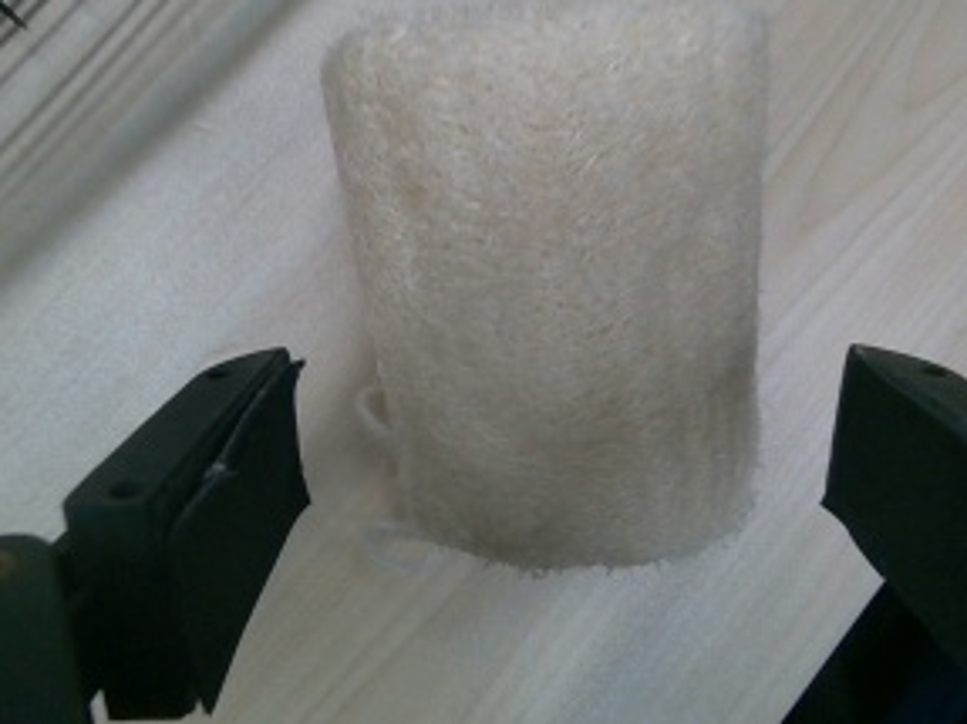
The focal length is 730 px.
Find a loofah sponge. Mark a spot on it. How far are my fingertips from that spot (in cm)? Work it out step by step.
Where the fingertips would meet: at (558, 392), depth ≈ 11.4 cm
Loofah sponge: at (557, 277), depth ≈ 9.1 cm
Forward = object depth − fingertip depth = 9.1 − 11.4 = -2.3 cm
Right of the fingertips ≈ -0.2 cm
Down from the fingertips ≈ -1.6 cm
Total distance = √(forward² + right² + down²) = √((-2.3)² + (-0.2)² + (-1.6)²) = 2.8 cm
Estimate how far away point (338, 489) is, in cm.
14.6
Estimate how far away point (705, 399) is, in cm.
9.7
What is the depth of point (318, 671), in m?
0.146
